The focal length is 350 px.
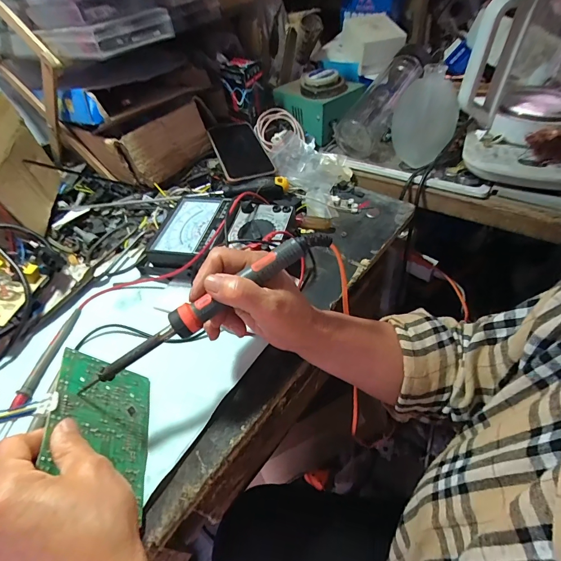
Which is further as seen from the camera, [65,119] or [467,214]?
[65,119]

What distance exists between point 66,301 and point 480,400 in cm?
48.0

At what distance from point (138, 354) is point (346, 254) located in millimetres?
276

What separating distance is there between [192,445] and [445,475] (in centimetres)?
22.2

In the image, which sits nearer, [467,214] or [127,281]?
[127,281]

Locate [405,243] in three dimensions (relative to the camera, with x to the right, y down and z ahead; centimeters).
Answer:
(21.6, -6.4, 61.0)

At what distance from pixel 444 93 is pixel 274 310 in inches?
17.64

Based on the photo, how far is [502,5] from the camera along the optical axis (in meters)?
0.427

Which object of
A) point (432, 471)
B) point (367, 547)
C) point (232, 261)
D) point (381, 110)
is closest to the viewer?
point (232, 261)

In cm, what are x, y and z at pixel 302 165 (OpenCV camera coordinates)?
(3.6, -18.6, 56.9)

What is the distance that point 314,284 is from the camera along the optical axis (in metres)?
0.430

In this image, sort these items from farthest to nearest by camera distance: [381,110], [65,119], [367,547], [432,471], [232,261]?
[381,110] > [65,119] > [367,547] > [432,471] > [232,261]

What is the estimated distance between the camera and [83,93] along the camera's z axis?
0.469m

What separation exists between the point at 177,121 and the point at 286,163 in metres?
0.181

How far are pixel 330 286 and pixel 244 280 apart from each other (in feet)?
0.581

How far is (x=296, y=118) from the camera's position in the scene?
63.3 centimetres

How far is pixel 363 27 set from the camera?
664mm

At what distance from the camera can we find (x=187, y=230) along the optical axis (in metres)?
0.448

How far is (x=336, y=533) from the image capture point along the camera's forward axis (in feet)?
1.429

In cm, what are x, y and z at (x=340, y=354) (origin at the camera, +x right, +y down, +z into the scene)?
(5.7, 7.0, 33.2)

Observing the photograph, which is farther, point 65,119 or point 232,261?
point 65,119

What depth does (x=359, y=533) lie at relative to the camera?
17.24 inches

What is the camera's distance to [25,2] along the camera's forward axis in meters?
0.453
